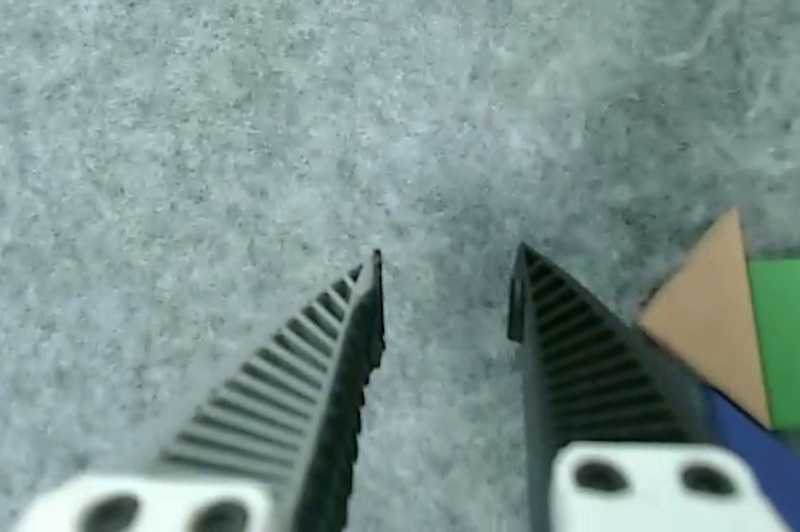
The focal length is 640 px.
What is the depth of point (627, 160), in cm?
16.0
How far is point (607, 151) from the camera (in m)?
0.161
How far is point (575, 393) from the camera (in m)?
0.093
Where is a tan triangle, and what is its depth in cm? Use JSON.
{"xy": [701, 315], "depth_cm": 14.1}
